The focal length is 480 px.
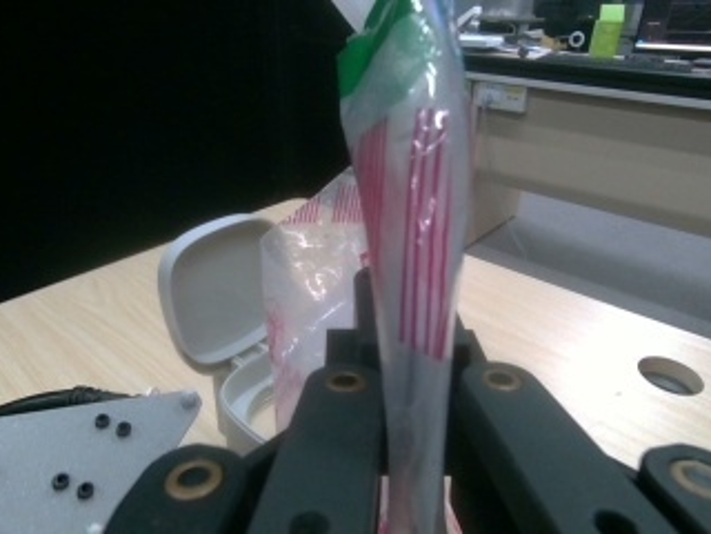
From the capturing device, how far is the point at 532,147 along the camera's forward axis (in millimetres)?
1654

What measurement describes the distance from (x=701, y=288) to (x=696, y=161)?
0.650 meters

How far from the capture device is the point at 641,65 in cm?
122.5

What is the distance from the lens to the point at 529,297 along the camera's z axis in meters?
0.528

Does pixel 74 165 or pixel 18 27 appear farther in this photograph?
pixel 74 165

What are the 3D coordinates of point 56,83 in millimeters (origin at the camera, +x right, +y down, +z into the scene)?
(-510, -313, 811)

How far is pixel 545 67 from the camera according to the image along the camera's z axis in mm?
1344

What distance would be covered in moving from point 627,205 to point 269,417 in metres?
1.620

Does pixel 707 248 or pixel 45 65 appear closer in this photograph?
pixel 45 65

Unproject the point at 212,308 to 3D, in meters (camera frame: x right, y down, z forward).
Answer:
(-0.074, 0.021, 0.250)

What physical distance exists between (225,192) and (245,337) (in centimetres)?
93.8

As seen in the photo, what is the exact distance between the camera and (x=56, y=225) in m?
0.877

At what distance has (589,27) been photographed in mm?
1684

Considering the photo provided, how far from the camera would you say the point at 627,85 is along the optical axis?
1163mm

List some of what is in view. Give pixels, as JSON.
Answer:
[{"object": "bag", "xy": [416, 167]}]

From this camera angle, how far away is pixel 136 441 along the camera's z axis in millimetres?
154

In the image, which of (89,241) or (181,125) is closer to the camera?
(89,241)

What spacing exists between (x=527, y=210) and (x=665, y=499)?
2525 millimetres
